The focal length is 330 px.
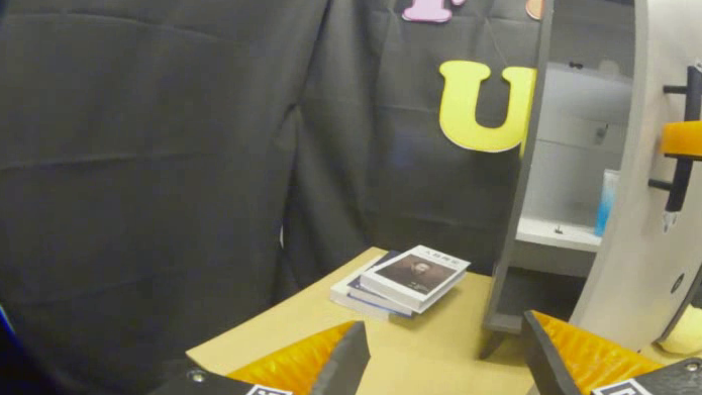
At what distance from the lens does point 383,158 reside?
3.700 feet

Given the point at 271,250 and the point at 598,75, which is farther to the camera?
the point at 271,250

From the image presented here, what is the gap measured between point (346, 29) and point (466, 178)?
78.5 centimetres

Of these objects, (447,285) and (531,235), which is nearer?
(531,235)

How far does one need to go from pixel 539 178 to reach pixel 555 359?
739mm

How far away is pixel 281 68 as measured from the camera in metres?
1.067

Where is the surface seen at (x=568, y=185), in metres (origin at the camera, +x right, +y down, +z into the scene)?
(0.535, -0.024, 0.672)

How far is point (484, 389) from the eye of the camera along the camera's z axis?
0.508m

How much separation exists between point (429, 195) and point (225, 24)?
956 millimetres

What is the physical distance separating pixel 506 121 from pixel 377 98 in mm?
466

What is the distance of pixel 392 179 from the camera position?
1.128 metres

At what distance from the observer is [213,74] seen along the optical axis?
881mm

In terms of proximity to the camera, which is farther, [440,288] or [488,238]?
[488,238]

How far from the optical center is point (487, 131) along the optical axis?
95.0 cm

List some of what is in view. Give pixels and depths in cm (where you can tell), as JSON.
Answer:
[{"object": "cabinet", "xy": [549, 131], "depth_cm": 66.8}, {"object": "handle", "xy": [680, 184]}]

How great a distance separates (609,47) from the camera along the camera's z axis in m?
0.538

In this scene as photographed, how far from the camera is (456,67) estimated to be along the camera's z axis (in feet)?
3.168

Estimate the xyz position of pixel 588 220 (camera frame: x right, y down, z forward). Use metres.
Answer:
(0.506, 0.073, 0.563)
